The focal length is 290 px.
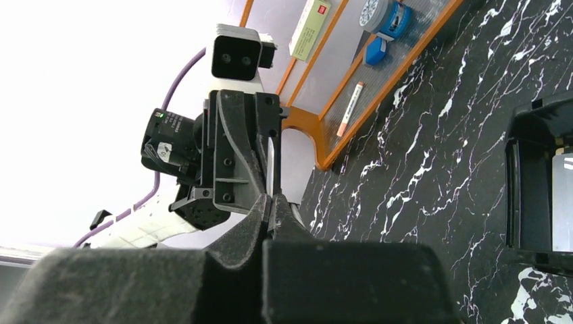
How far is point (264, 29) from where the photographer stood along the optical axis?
2.358 ft

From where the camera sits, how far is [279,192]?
0.197 meters

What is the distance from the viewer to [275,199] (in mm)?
130

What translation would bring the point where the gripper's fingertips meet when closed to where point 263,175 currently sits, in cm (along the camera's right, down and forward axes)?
(-0.9, -1.0, 5.9)

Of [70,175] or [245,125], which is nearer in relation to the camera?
[245,125]

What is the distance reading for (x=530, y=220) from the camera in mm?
249

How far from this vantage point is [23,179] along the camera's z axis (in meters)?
0.713

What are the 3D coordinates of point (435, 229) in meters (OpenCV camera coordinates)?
(0.189, 0.082, 0.370)

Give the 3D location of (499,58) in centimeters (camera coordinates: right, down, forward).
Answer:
(25.6, -12.9, 34.9)

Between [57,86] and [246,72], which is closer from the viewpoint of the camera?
[246,72]

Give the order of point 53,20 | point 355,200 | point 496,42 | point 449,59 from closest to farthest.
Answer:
point 496,42 < point 449,59 < point 355,200 < point 53,20

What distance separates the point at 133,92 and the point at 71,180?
281 millimetres

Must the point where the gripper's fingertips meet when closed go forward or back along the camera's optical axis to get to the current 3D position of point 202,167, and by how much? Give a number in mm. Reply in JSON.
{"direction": "forward", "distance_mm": 109}

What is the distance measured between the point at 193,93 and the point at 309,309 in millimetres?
773

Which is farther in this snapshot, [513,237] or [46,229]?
[46,229]

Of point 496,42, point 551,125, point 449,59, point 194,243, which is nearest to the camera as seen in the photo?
point 551,125

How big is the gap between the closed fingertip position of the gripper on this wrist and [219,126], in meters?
0.122

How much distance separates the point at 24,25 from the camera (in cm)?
62.0

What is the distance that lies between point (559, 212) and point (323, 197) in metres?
0.476

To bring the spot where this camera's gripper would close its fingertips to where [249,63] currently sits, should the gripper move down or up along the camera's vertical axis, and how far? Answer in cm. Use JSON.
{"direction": "up", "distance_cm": 11.1}

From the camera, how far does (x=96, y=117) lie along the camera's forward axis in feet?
2.312

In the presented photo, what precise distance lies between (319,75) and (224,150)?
1.802 feet

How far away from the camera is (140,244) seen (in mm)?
425

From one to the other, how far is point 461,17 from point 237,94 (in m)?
0.381

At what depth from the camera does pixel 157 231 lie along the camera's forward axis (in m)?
0.405

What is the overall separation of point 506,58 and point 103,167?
841mm

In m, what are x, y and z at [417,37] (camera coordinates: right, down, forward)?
(0.223, -0.217, 0.494)
